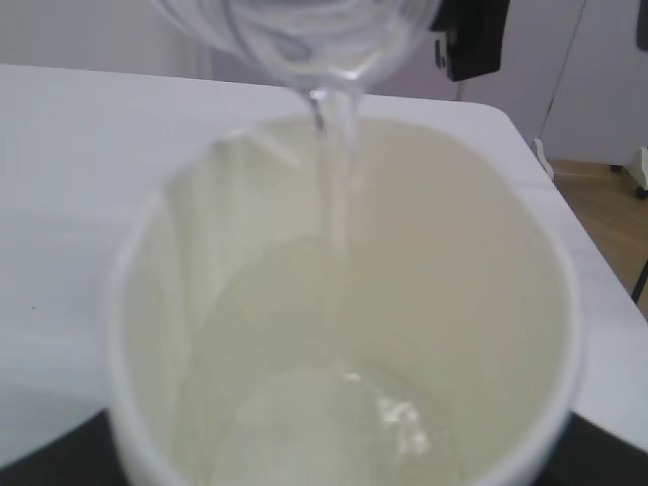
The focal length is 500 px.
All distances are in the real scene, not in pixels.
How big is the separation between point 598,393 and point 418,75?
4.389 ft

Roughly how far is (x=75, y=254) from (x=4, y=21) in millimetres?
525

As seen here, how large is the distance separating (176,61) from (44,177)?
94.6 cm

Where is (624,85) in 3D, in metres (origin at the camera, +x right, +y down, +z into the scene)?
(0.950, -0.446, 1.591)

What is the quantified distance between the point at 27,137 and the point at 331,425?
329 millimetres

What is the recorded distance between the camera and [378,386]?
0.178m

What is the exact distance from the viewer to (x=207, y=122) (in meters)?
0.417

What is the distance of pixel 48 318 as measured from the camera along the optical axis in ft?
0.741

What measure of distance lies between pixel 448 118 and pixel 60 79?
0.365 metres

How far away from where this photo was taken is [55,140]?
1.215ft

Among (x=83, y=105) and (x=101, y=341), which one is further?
(x=83, y=105)

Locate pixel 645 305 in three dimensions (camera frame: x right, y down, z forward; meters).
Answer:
(0.790, 0.194, 1.236)

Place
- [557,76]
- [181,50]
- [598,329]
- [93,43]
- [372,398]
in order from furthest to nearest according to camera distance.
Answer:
[557,76]
[181,50]
[93,43]
[598,329]
[372,398]

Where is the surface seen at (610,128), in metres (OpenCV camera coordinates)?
(0.952, -0.328, 1.674)

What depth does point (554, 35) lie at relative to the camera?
1472 mm

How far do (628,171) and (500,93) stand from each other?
65.3 centimetres

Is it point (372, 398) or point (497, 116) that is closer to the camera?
point (372, 398)

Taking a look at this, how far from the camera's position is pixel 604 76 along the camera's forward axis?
1565 mm

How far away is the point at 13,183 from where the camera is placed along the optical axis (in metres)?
0.316

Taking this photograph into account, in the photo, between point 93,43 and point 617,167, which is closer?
point 93,43

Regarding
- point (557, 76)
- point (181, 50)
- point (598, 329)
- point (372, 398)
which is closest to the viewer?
point (372, 398)

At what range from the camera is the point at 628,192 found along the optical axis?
1723mm

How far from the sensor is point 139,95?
45.4 centimetres
